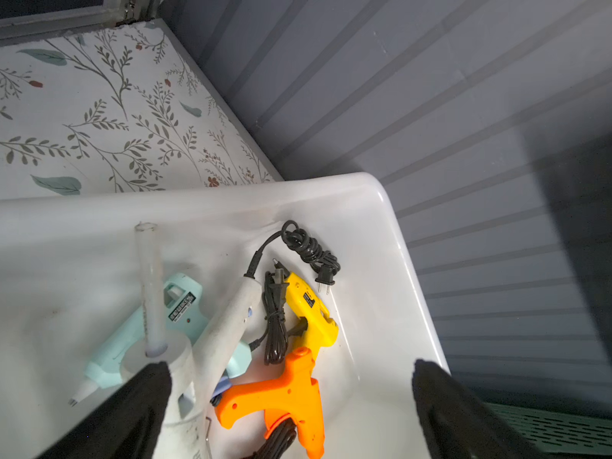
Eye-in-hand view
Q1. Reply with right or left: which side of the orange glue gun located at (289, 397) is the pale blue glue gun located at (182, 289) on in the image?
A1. left

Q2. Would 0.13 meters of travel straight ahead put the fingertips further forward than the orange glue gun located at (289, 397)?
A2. yes

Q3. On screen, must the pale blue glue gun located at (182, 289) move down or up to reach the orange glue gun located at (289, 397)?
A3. down

